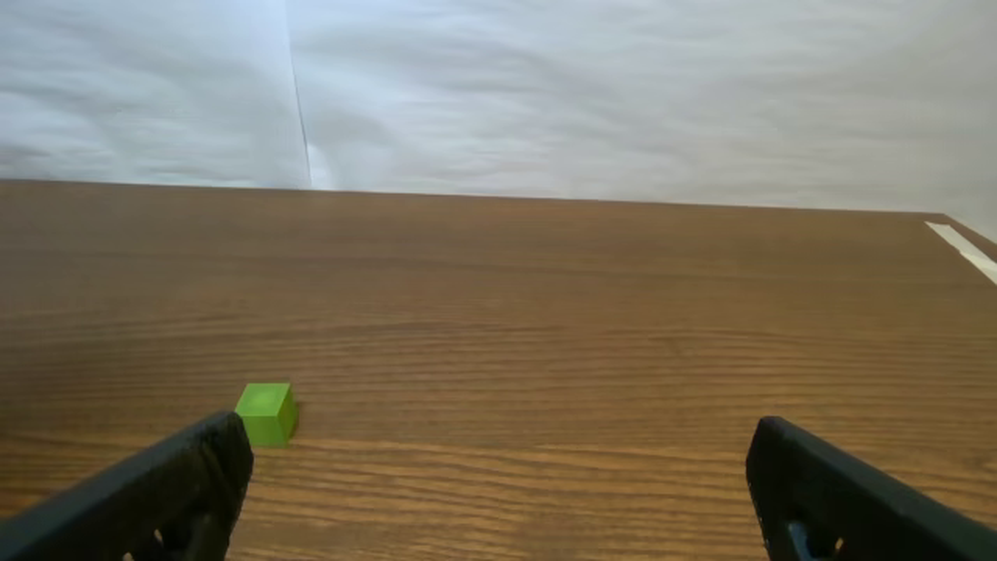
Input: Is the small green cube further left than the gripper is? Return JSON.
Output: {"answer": true}
